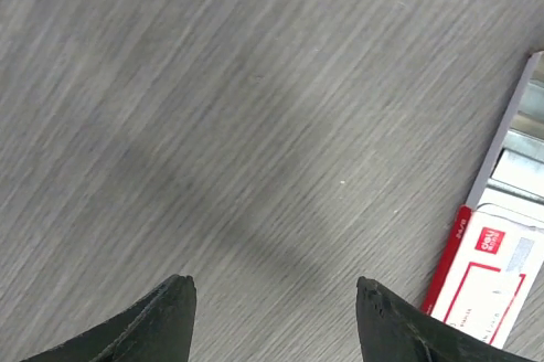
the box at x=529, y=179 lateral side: right
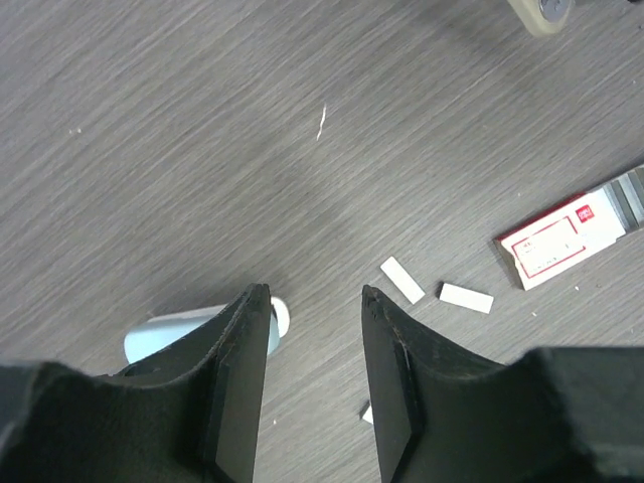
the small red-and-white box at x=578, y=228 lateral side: right
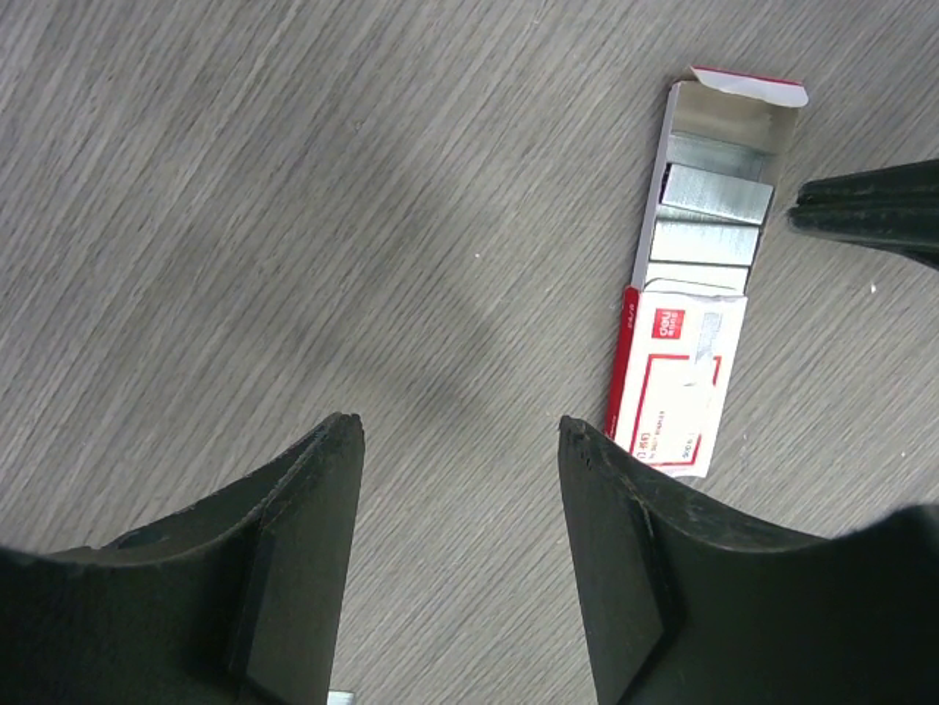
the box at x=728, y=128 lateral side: right
